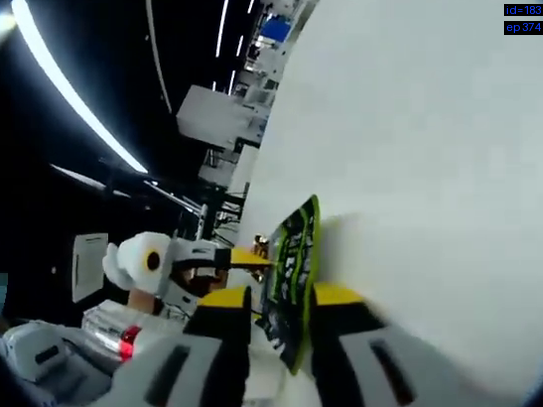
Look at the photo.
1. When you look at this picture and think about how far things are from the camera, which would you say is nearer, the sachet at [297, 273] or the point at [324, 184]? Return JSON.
{"value": "sachet at [297, 273]"}
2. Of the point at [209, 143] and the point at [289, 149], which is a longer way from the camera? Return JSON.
{"value": "point at [209, 143]"}
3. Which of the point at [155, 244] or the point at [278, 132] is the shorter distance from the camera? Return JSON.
{"value": "point at [155, 244]"}
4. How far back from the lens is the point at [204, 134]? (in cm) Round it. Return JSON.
{"value_cm": 454}
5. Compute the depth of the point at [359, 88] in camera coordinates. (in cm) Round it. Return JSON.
{"value_cm": 14}
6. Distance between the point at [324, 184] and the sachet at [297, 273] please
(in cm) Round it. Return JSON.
{"value_cm": 8}
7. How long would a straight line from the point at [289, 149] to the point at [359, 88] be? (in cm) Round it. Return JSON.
{"value_cm": 18}
